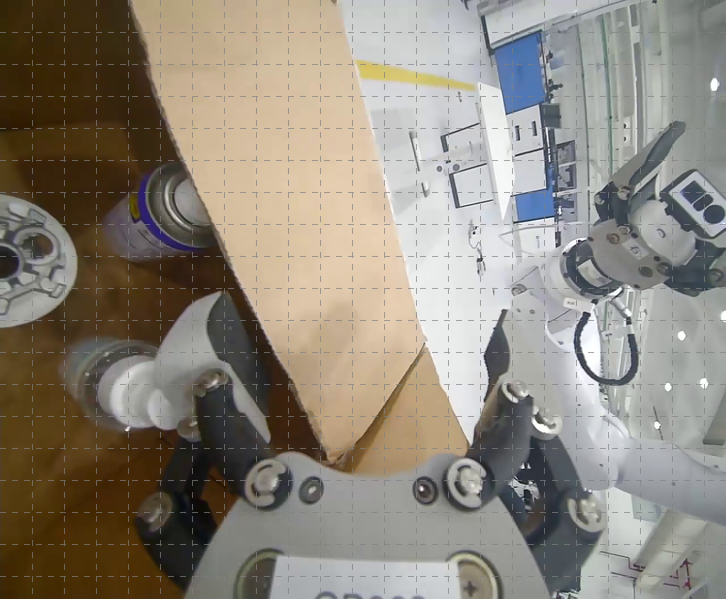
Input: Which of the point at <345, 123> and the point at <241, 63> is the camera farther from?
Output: The point at <345, 123>, I'd say.
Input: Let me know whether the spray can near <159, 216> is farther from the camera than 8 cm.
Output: yes
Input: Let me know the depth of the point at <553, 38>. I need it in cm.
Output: 410.2 cm from the camera.
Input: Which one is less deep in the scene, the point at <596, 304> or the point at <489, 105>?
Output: Should be the point at <596, 304>.
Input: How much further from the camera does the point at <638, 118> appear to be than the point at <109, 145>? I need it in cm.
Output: That's about 396.7 cm.
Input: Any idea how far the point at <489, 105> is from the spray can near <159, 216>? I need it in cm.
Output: My estimate is 153.9 cm.
